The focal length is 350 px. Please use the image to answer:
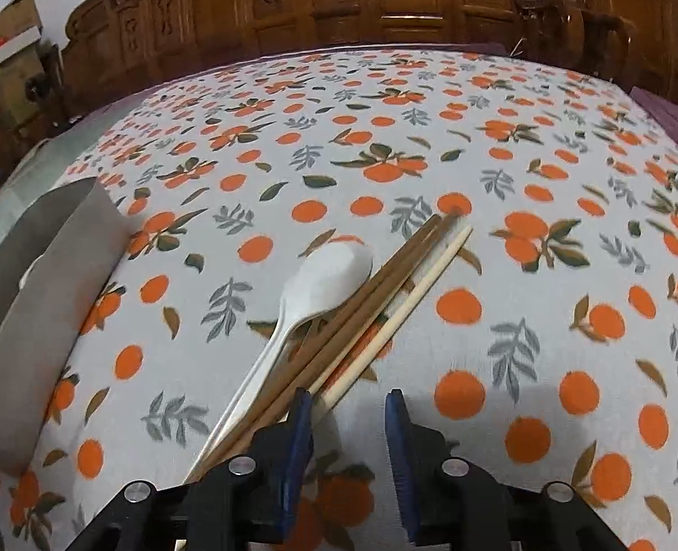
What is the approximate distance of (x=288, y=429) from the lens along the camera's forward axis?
9.3 centimetres

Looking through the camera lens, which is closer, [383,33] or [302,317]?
[302,317]

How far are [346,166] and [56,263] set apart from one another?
204 millimetres

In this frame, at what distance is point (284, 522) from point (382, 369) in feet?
0.276

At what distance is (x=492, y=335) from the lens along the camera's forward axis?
140mm

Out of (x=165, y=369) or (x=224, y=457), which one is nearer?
(x=224, y=457)

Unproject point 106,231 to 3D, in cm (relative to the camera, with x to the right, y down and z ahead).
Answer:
(-16.1, -3.5, 20.1)

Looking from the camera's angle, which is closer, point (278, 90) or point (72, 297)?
point (72, 297)

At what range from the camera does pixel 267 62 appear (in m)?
0.521

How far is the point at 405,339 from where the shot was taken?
14.5 centimetres

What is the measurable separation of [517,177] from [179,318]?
0.231 metres

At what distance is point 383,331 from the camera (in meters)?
0.147

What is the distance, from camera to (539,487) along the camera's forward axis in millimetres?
95

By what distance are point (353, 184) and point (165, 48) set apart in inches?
57.57

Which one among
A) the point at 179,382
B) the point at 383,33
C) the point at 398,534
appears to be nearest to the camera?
the point at 398,534

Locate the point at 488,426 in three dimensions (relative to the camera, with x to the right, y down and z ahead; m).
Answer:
(0.057, 0.056, 0.115)

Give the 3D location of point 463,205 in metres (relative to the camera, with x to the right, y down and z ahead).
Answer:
(0.074, -0.044, 0.197)

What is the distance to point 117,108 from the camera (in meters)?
1.132

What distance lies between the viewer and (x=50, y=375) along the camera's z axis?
0.494ft

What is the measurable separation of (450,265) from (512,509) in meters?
0.125

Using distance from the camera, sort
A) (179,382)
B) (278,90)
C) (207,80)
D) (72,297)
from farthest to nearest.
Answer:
1. (207,80)
2. (278,90)
3. (72,297)
4. (179,382)

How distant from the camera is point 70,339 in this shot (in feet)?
0.559

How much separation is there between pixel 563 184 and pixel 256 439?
24.3 centimetres
